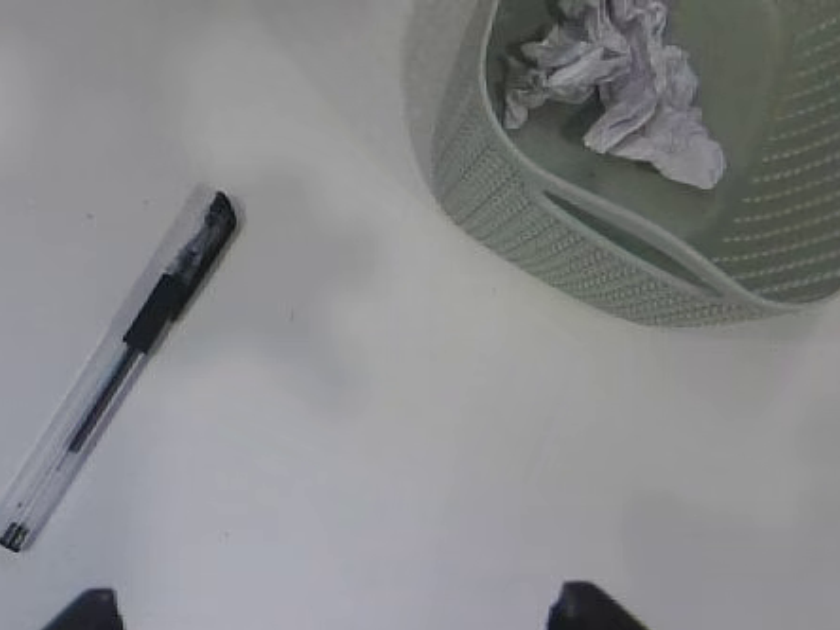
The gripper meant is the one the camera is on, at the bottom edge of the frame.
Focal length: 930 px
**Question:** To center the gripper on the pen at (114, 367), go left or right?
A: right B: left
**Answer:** B: left

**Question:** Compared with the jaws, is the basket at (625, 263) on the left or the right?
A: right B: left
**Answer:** A: right

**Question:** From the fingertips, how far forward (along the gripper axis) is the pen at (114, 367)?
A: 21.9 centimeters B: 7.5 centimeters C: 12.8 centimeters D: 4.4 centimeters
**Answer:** A: 21.9 centimeters

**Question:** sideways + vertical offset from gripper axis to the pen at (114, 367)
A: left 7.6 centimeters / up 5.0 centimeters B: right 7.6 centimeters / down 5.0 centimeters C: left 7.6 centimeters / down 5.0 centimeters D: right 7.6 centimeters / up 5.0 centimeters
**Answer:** C: left 7.6 centimeters / down 5.0 centimeters

